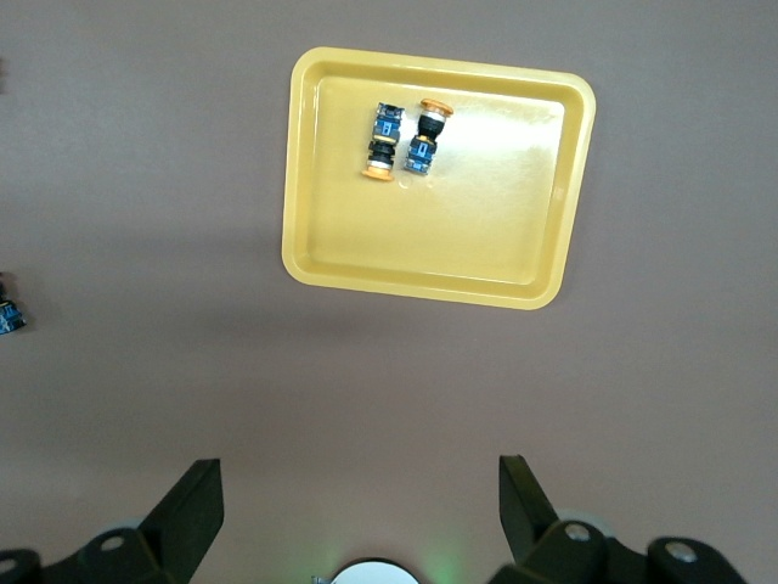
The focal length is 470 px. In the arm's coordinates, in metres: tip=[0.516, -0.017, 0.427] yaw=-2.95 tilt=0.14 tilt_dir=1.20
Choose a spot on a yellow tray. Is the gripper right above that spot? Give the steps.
Yellow tray: at (474, 231)
Going straight down, the gripper lands at: (405, 262)
Offset right in the image ~ 0.085 m
Offset up in the image ~ 0.038 m
Image right, in the arm's axes = (cos(yaw), sin(yaw)) = (cos(-2.95), sin(-2.95)) = (-0.982, -0.190)
Image up, in the arm's axes = (-sin(yaw), cos(yaw)) = (0.190, -0.982)
Move = offset right * image right + offset up * image up = 0.085 * (-0.982, -0.190) + 0.038 * (0.190, -0.982) = (-0.076, -0.053) m
Goal = tip + move = (0.516, -0.017) + (-0.076, -0.053) = (0.440, -0.070) m
Length of the move = sqrt((-0.076)**2 + (-0.053)**2) = 0.093 m
Lined up (within 0.02 m)? 0.093 >= 0.02, so no
